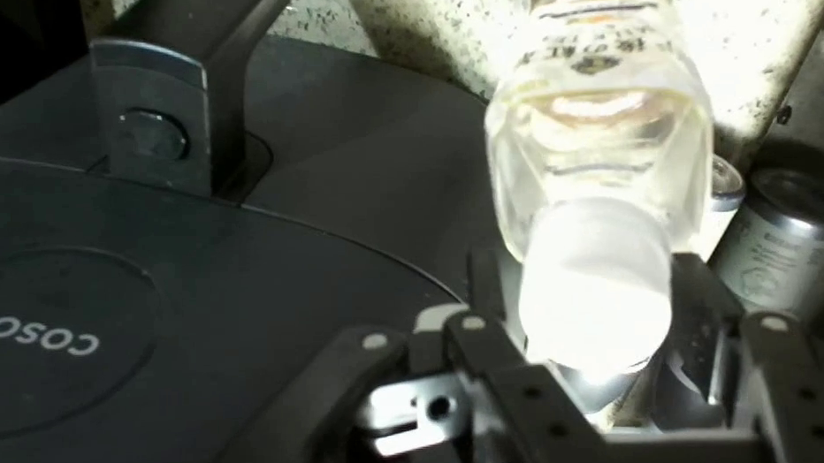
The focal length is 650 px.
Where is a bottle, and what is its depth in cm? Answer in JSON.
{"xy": [596, 117], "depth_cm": 16.0}
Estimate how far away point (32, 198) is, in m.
0.192
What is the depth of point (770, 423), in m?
0.095
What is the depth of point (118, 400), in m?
0.143
